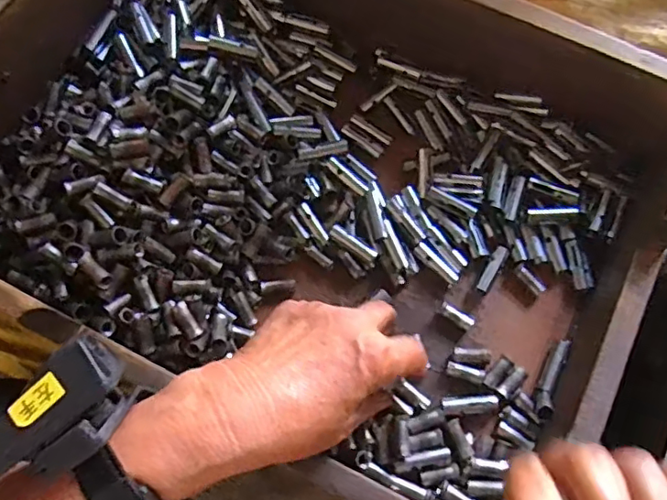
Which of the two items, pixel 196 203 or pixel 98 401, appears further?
pixel 196 203

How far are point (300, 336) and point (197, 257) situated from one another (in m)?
0.11

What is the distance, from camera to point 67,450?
24.6cm

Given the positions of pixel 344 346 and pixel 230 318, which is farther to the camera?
pixel 230 318

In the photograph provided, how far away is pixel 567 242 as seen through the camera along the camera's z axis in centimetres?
41.3

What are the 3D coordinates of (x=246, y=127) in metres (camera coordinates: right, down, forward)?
(-0.063, -0.089, 0.414)

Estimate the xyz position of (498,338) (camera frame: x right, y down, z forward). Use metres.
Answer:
(0.116, 0.062, 0.398)

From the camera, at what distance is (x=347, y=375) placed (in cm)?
28.8

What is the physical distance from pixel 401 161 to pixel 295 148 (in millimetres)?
82

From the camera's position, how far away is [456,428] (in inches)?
14.57

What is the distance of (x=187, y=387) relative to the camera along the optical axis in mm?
282

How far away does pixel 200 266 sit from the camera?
37.9cm

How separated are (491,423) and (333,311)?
148 mm

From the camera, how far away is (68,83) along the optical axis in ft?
1.38

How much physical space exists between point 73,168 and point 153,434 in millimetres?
200

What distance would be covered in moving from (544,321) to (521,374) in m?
0.05

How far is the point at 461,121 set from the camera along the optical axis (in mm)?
443

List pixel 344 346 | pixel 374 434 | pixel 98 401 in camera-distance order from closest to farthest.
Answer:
pixel 98 401 < pixel 344 346 < pixel 374 434

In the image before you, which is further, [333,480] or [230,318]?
[230,318]

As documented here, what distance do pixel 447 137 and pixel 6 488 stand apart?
13.98 inches

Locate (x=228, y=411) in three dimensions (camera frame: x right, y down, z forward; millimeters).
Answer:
(-49, 76, 269)

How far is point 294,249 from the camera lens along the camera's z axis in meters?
0.40

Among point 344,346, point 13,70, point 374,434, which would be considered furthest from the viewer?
point 13,70
